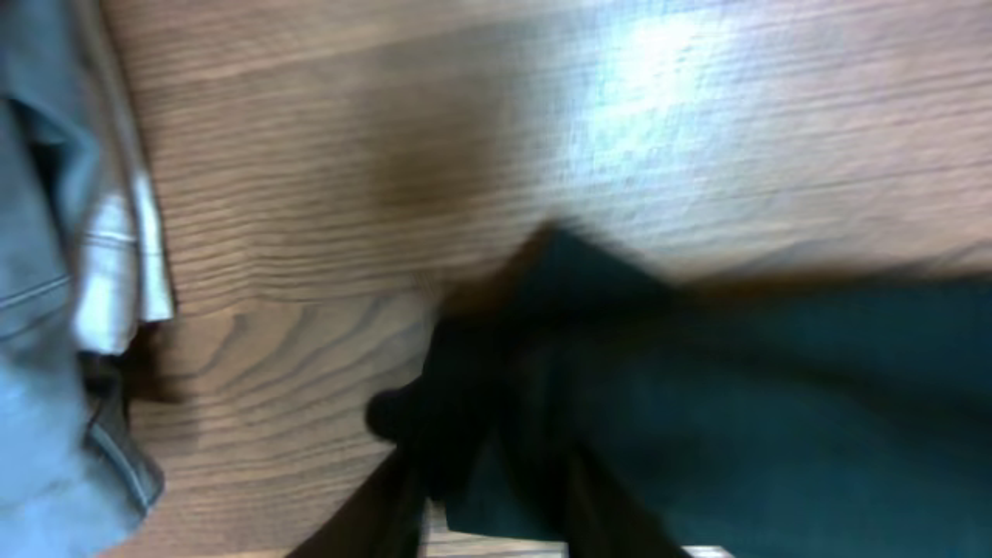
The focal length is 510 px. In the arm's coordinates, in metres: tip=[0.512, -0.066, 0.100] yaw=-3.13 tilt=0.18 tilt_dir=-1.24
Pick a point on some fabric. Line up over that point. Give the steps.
Fabric: pixel (780, 417)
Going straight down, the gripper lands at: (511, 288)
Offset right in the picture ≈ 0.101 m
Offset up in the picture ≈ -0.040 m
Picture right, in the arm's axes = (cos(yaw), sin(yaw)) = (cos(-3.13), sin(-3.13)) = (-1.000, -0.012)
Picture up, in the arm's axes = (-sin(yaw), cos(yaw)) = (0.012, -1.000)
Move = offset right × picture right + offset up × picture up = 0.101 × (-1.000, -0.012) + (-0.040) × (0.012, -1.000) = (-0.101, 0.039) m
Goal = tip + move = (0.512, -0.066) + (-0.101, 0.039) = (0.411, -0.027) m
Length of the move = √((-0.101)² + 0.039²) = 0.108 m
Lined up already (within 0.02 m)? 0.108 ≥ 0.02, so no
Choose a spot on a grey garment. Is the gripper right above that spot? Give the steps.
Grey garment: pixel (81, 482)
Going straight down, the gripper lands at: (511, 288)
Offset right in the picture ≈ -0.139 m
Offset up in the picture ≈ -0.051 m
Picture right, in the arm's axes = (cos(yaw), sin(yaw)) = (cos(-3.13), sin(-3.13)) = (-1.000, -0.012)
Picture up, in the arm's axes = (-sin(yaw), cos(yaw)) = (0.012, -1.000)
Move = offset right × picture right + offset up × picture up = -0.139 × (-1.000, -0.012) + (-0.051) × (0.012, -1.000) = (0.138, 0.053) m
Goal = tip + move = (0.512, -0.066) + (0.138, 0.053) = (0.650, -0.013) m
Length of the move = √(0.138² + 0.053²) = 0.148 m
Lined up (within 0.02 m)? 0.148 ≥ 0.02, so no
